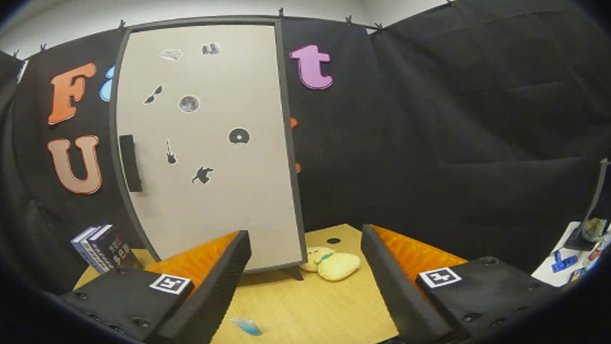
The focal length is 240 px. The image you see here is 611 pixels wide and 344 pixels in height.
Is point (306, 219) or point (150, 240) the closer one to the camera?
point (150, 240)

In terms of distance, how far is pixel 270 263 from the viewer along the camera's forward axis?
0.55 m

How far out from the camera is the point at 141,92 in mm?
390

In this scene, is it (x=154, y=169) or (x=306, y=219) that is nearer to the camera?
(x=154, y=169)

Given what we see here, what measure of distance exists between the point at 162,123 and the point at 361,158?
41.34 inches

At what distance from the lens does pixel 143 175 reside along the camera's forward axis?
418 millimetres

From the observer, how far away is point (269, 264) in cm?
54.8

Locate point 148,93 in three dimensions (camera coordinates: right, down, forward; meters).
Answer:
(-0.332, -0.180, 0.397)

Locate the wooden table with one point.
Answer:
(296,324)

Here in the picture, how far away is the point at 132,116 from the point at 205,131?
17.3 centimetres

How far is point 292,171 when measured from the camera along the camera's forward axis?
540 millimetres

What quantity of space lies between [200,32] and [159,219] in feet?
1.60

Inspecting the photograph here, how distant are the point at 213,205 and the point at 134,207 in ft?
0.61

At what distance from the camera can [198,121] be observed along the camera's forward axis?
17.70 inches

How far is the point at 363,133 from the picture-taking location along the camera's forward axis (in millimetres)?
1256

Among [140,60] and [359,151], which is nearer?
[140,60]

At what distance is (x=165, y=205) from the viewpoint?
17.55 inches

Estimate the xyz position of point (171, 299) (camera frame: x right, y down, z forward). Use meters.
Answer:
(-0.049, 0.057, 0.067)
